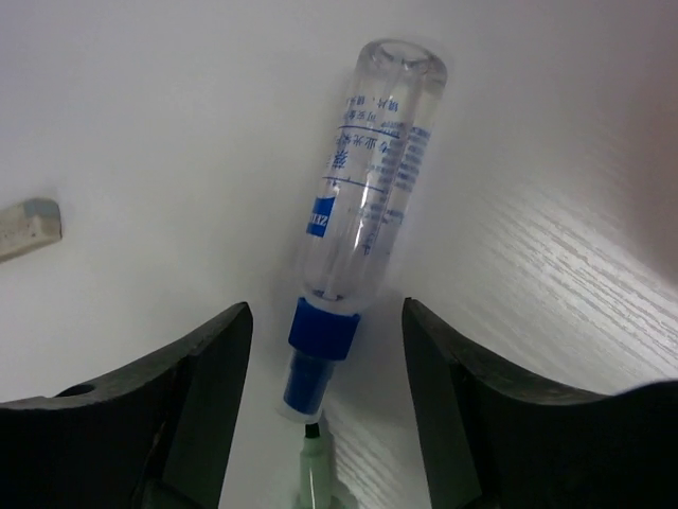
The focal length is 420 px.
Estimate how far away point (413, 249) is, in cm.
15.6
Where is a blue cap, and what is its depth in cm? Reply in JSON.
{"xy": [321, 334], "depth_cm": 13.8}
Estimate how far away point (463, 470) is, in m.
0.076
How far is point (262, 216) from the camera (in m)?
0.170
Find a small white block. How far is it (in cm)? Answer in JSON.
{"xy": [32, 223], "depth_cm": 18.5}
